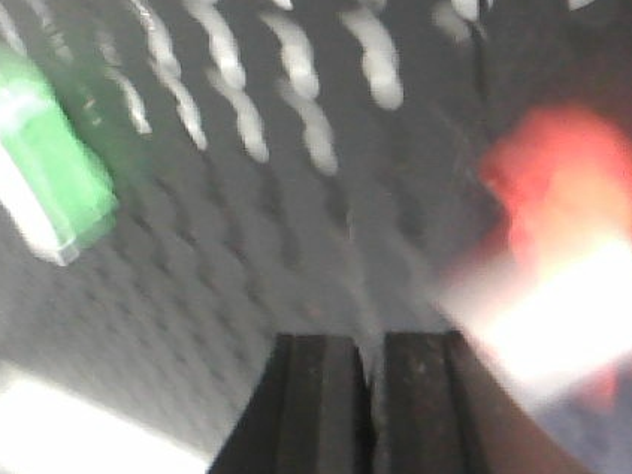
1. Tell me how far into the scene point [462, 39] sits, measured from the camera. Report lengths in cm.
12.5 cm.
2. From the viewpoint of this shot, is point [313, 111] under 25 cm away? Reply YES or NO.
YES.
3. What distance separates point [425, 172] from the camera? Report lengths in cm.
15.0 cm.
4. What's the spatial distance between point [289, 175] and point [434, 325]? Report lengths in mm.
50 mm.
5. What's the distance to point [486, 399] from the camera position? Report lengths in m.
0.089 m.
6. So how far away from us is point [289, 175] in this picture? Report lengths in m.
0.169 m.
